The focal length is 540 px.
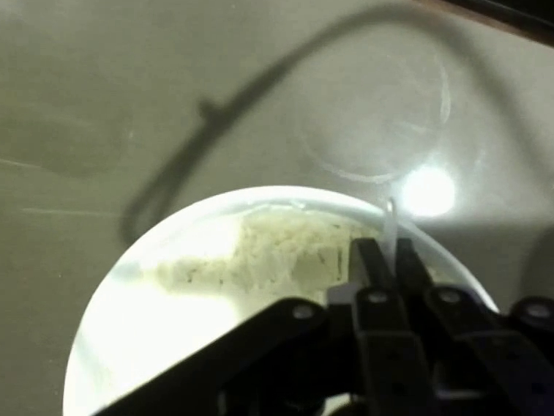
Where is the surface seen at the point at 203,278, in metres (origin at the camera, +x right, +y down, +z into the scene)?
(-0.027, 0.026, 0.195)

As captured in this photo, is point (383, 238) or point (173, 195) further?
point (173, 195)

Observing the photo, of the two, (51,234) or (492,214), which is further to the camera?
(51,234)

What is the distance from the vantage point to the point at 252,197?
0.190 meters

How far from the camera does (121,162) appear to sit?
0.272 meters

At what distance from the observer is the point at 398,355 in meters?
0.097

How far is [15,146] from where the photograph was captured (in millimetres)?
286

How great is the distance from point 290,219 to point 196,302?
0.046 meters

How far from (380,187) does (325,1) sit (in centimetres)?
9.0

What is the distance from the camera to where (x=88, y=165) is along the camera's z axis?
0.905 feet

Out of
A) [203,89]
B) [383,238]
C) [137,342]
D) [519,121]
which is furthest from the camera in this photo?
[203,89]

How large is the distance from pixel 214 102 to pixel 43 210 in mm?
106

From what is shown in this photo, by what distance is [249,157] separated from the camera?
0.257m

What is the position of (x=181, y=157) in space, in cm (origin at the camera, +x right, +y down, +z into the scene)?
(-4.6, -2.5, 26.5)

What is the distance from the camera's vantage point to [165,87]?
26.8 cm

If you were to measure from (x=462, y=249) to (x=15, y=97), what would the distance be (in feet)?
0.778

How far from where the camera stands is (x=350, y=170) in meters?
0.246

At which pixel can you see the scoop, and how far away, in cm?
[390,225], 17.5 cm
